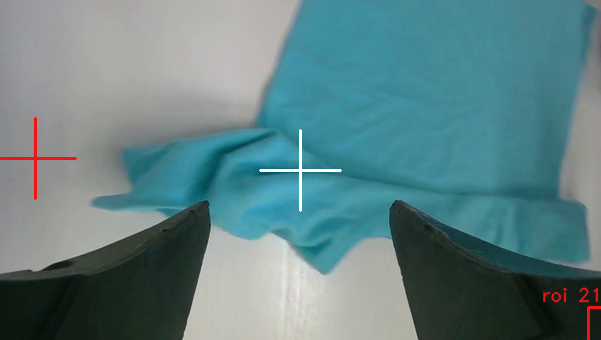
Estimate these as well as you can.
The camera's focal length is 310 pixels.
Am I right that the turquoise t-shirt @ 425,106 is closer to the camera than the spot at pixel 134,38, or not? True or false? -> false
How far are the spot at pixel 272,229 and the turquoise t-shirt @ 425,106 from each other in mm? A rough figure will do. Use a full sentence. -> The direct distance between the spot at pixel 272,229 and the turquoise t-shirt @ 425,106 works out to 222 mm.
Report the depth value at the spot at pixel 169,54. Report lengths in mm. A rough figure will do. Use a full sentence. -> The spot at pixel 169,54 has a depth from the camera of 248 mm.
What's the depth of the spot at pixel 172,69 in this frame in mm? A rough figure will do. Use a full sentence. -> The camera is separated from the spot at pixel 172,69 by 248 mm.
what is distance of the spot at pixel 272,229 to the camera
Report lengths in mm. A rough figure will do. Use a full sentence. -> The camera sees the spot at pixel 272,229 at a depth of 272 mm.
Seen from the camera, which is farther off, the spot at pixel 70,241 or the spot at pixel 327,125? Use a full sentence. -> As for the spot at pixel 70,241 and the spot at pixel 327,125, the farther away is the spot at pixel 327,125.
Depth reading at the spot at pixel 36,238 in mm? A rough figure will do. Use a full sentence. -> Measured from the camera, the spot at pixel 36,238 is 211 mm away.
